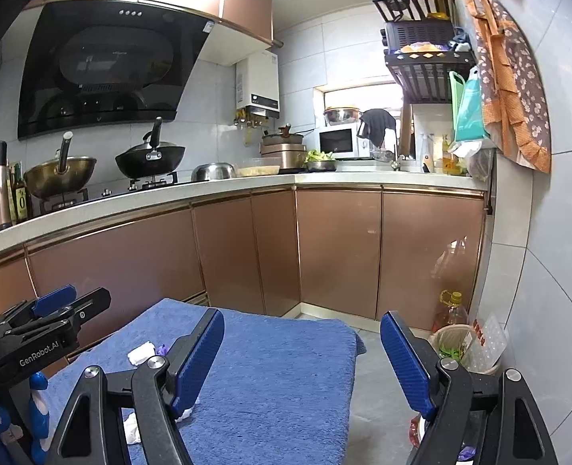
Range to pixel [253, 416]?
Looks like 298 mm.

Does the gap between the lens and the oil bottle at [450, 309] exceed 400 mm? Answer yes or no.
Yes

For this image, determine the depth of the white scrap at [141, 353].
Around 428 mm.

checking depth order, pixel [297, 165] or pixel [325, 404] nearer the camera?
Pixel [325, 404] is nearer the lens.

